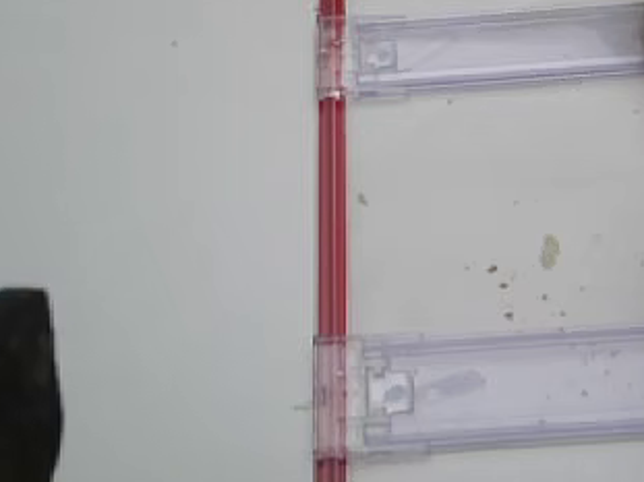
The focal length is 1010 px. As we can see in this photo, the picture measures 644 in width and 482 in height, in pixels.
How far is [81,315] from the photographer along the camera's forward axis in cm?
11.2

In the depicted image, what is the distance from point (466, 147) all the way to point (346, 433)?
4.50 inches

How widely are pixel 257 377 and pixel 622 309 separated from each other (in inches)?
4.91

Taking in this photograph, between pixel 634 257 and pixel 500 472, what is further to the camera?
pixel 634 257

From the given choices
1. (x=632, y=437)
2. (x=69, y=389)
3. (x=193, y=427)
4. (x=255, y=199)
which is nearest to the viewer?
(x=69, y=389)

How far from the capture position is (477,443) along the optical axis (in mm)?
330

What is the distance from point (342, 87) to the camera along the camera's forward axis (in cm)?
39.8

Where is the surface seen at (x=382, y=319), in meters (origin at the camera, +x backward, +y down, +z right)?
(-0.353, 0.027, 0.021)

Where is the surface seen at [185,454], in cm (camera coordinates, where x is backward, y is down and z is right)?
(-34.2, 6.8, -4.3)

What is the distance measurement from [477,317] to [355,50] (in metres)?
0.124

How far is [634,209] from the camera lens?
35.7cm

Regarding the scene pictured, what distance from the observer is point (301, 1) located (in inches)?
16.55

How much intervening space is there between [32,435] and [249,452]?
0.242 m

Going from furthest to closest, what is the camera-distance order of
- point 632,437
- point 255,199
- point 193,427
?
point 255,199
point 193,427
point 632,437

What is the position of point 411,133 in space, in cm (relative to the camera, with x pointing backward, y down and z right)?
(-38.4, -4.1, 3.4)

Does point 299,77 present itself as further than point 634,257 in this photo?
Yes

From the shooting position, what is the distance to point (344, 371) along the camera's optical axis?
1.137ft

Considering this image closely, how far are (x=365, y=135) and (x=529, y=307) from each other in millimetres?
92

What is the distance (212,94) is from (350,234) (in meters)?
0.086

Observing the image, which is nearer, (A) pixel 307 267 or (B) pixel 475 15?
(A) pixel 307 267

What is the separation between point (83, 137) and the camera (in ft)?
1.324

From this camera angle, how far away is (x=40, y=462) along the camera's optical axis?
4.20 inches

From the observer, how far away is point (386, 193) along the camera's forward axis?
374 millimetres
